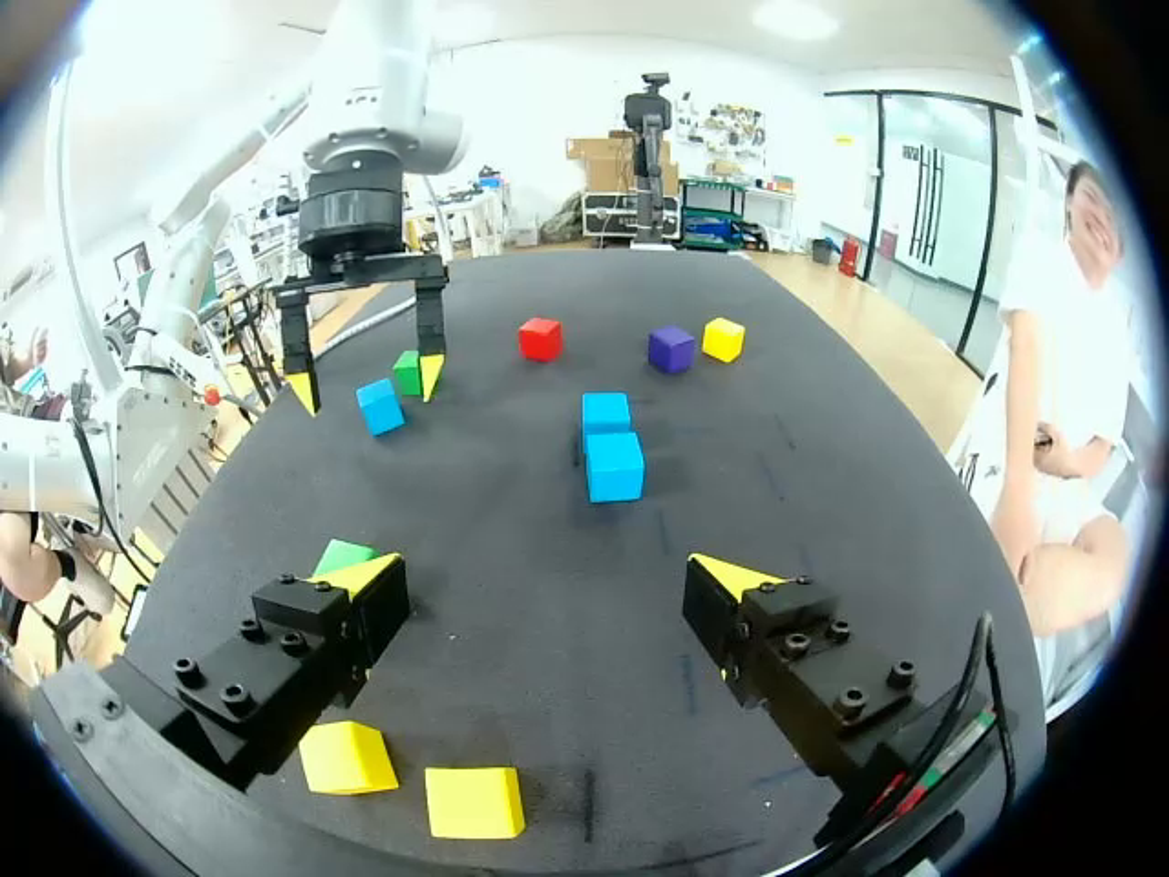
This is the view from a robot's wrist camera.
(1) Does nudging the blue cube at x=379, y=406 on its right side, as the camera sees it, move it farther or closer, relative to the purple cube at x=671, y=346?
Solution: farther
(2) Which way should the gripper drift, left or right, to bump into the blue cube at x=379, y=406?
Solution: left
